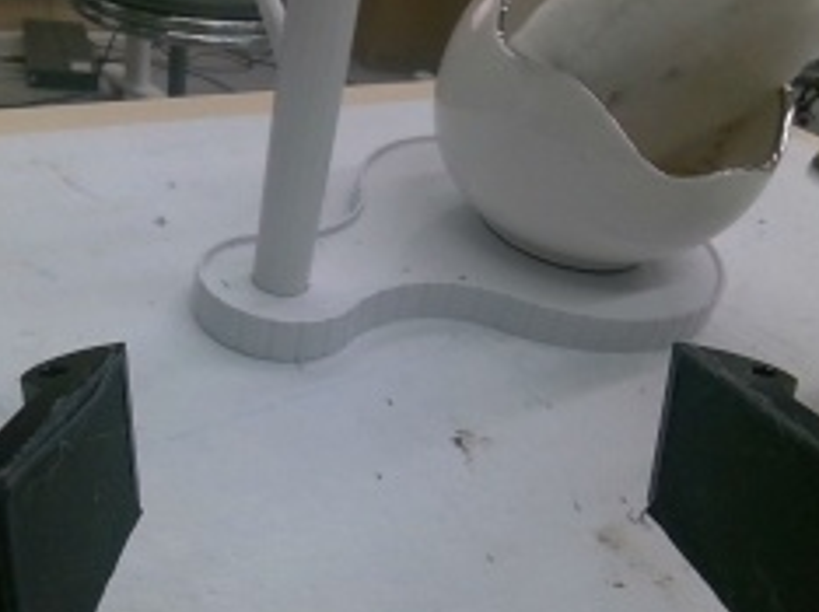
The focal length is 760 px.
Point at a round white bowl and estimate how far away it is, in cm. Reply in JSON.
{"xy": [558, 183], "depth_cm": 26.6}
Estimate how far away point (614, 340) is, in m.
0.289
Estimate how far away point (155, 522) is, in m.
0.189
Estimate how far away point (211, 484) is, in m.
0.202
